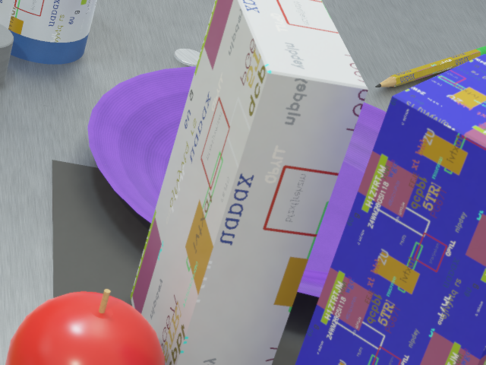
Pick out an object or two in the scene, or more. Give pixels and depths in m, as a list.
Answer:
- pencil [431,68]: 1.048 m

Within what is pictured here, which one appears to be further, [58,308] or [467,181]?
[58,308]

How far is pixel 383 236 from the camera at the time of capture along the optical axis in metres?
0.561

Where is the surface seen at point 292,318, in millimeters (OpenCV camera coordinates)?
(25, 67, 742)

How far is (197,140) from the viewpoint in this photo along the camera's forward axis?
64.1cm

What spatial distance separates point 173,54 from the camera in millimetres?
969

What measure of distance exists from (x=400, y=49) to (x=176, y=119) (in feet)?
0.879

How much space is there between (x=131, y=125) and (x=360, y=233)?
0.971 feet

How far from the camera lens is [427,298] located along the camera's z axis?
21.95 inches

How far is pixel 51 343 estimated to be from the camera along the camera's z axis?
0.586 m

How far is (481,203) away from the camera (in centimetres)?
53.4

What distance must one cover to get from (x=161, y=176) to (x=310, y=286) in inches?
4.71

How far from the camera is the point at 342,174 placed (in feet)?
2.885

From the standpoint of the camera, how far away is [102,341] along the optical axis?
0.587 metres

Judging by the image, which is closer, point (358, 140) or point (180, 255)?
point (180, 255)

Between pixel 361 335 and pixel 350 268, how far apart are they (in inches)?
1.08

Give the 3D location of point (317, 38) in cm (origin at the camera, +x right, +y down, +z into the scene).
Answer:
(2.9, -5.7, 59.7)
